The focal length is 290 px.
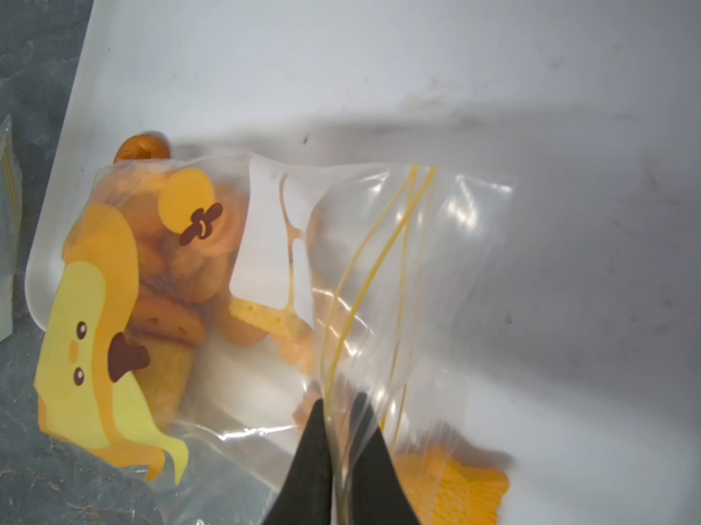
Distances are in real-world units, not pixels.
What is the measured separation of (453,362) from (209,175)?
0.14m

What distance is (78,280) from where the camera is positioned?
0.14 m

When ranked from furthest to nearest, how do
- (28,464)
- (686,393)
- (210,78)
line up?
1. (28,464)
2. (210,78)
3. (686,393)

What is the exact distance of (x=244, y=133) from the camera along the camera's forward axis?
0.17m

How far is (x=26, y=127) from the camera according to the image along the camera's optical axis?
9.14 inches

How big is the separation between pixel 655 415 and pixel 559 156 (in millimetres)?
103

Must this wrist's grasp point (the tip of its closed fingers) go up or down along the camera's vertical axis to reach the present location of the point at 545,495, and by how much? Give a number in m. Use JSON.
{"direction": "down", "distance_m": 0.045}

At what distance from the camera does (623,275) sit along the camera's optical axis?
0.412ft

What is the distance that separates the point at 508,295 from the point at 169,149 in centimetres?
21.1

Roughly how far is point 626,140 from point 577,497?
13.9cm

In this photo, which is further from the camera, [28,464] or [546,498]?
[28,464]

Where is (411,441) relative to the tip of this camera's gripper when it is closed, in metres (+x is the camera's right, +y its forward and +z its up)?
(0.032, 0.043, -0.029)

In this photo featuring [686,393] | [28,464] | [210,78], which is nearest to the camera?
[686,393]

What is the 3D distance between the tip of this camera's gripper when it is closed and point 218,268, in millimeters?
87

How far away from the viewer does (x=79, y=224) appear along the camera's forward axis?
14.7cm

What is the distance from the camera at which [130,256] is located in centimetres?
13.6

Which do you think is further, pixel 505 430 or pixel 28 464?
pixel 28 464

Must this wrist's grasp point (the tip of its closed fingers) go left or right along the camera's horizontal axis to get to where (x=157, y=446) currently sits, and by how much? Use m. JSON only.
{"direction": "left", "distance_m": 0.087}

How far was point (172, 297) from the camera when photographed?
0.456 ft

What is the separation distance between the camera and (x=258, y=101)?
16.8 cm

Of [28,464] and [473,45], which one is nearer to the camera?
[473,45]

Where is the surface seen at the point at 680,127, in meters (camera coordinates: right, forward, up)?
(0.130, 0.121, 0.050)

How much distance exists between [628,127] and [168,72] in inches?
9.92

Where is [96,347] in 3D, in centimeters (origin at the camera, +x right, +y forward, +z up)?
(-12.1, 13.5, -3.7)

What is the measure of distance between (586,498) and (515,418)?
0.121 ft

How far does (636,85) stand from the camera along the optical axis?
0.12m

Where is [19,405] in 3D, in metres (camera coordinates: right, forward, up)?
(-0.265, 0.226, -0.107)
